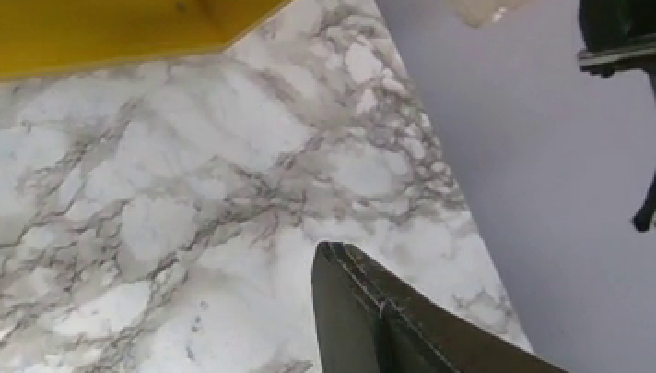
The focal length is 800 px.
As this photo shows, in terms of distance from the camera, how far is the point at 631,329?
81.0cm

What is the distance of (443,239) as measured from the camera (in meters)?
0.778

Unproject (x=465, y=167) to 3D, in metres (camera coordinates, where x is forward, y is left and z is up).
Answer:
(0.873, -0.138, 0.021)

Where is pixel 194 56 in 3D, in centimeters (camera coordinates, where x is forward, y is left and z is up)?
(61.4, 10.5, 10.1)

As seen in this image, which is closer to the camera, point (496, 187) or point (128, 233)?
point (128, 233)

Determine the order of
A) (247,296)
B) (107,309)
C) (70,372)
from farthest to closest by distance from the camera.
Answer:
(247,296) > (107,309) > (70,372)

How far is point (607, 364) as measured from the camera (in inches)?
32.74

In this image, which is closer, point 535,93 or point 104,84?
point 104,84

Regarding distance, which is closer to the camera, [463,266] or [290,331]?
[290,331]

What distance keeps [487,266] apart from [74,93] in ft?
1.505

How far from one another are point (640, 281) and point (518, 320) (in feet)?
0.414

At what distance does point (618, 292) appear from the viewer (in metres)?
0.810

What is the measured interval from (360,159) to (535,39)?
219 mm

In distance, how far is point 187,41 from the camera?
60.0 centimetres

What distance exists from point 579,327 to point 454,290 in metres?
0.158

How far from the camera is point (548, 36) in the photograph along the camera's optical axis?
31.37 inches

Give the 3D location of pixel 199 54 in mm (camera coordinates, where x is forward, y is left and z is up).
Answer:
(619, 101, 104)

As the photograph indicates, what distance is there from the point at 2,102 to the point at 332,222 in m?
0.294

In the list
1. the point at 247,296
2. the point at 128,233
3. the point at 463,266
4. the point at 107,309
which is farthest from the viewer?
the point at 463,266

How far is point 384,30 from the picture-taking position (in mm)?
841

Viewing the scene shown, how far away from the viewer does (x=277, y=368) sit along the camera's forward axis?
0.562 meters

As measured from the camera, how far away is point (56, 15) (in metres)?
0.513

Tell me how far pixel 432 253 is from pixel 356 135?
12.8cm
